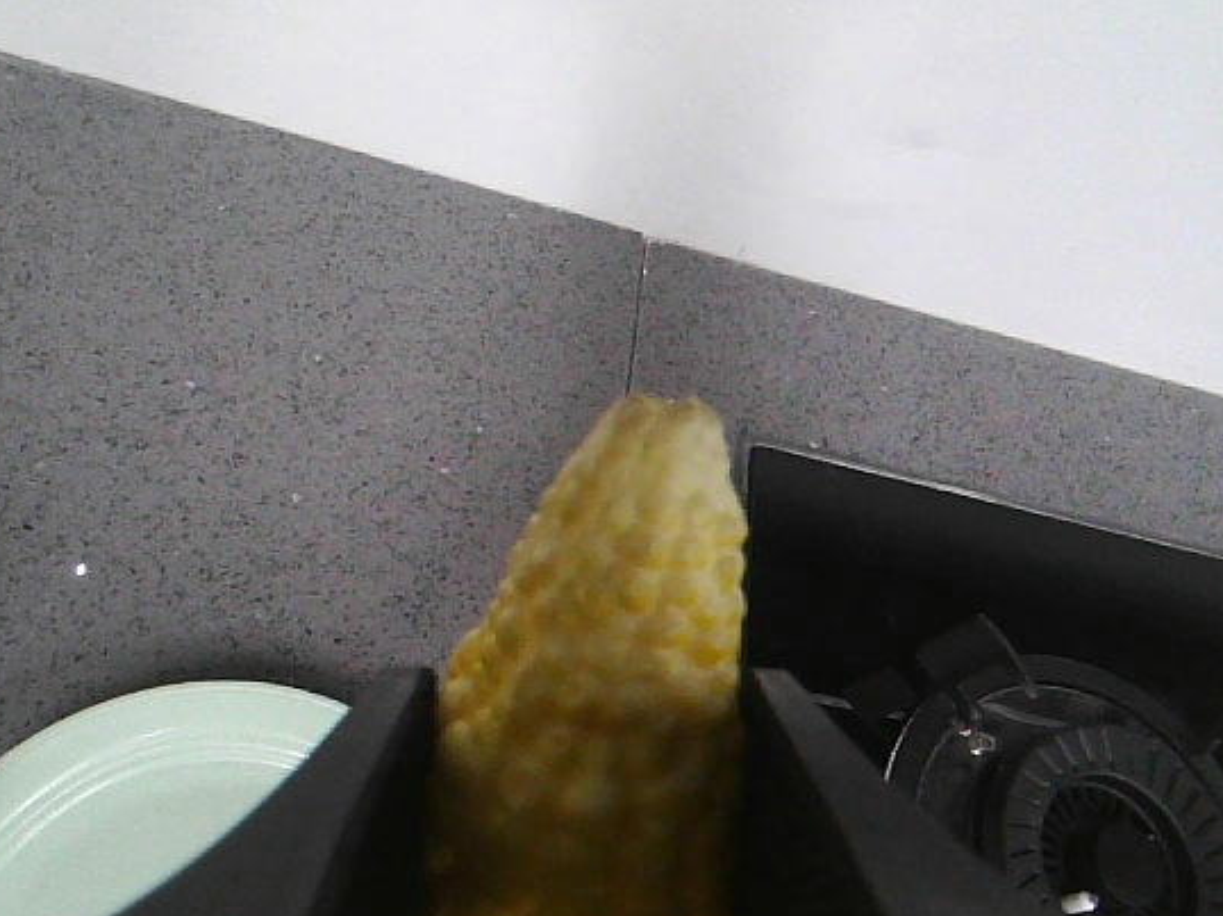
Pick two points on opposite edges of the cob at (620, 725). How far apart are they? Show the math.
Real size ≈ 2.9 cm
Edges: (440, 722), (737, 727)
Size in the image = √((737 - 440)² + (727 - 722)²) = 297 px
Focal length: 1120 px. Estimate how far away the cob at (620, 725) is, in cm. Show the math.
Distance from the camera = focal length · real size / size in the image = 1120 · 2.9 / 297 = 10.9 cm
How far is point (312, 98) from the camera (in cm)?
50.3
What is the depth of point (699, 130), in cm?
49.2
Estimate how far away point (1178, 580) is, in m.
0.543
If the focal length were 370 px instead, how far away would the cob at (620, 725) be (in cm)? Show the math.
Distance from the camera = focal length · real size / size in the image = 370 · 2.9 / 297 = 3.6 cm
